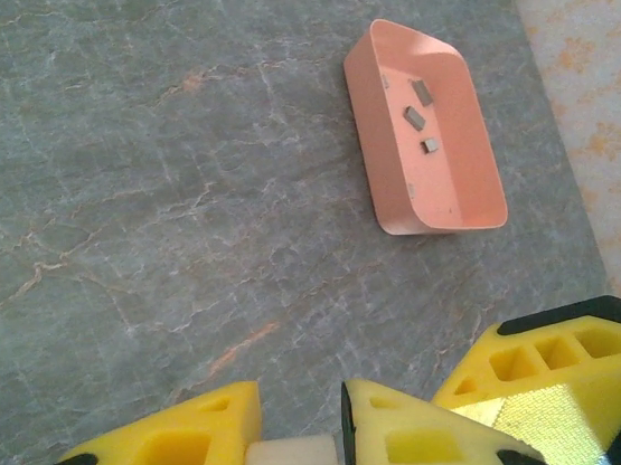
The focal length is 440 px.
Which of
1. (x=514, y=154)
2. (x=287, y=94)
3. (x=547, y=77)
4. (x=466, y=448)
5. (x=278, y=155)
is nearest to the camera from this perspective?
(x=466, y=448)

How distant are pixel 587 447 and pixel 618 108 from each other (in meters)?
0.652

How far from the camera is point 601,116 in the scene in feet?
2.091

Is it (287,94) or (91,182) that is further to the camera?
(287,94)

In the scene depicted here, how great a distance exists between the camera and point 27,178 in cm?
21.8

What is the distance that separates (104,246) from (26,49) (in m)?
0.116

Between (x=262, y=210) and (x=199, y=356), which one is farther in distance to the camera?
(x=262, y=210)

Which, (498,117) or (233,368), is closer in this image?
(233,368)

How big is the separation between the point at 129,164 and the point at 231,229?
0.071 metres

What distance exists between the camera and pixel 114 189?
24.2cm

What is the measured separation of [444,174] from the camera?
0.430m

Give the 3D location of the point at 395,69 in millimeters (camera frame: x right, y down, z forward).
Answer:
(82, -158, 430)

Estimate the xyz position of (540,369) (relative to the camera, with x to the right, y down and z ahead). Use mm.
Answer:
(61, 37, 117)

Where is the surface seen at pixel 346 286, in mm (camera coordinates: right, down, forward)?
(26, 40, 320)

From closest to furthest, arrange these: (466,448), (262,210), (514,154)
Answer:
(466,448) → (262,210) → (514,154)

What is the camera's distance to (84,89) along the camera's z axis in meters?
0.248

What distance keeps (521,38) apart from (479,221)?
39.8 cm

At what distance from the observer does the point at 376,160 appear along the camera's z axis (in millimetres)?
352

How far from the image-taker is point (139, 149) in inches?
10.13

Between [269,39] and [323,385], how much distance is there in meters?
0.261

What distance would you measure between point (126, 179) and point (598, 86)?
2.212 ft

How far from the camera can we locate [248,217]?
0.946 feet

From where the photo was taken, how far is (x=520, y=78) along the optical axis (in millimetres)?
610
